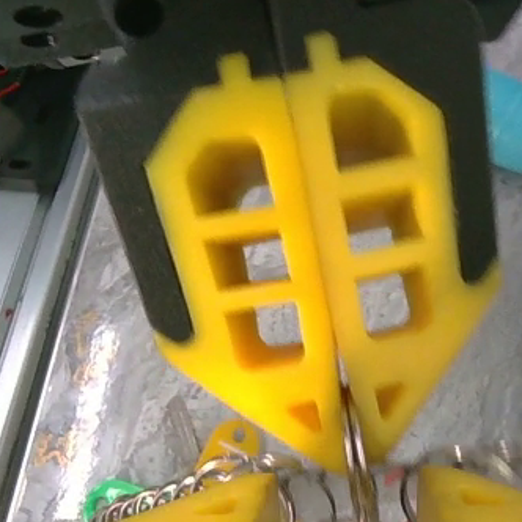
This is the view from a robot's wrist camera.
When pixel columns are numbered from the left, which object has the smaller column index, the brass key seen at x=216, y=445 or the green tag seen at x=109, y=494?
the green tag
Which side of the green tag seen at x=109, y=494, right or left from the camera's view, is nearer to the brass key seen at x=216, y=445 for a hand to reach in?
right
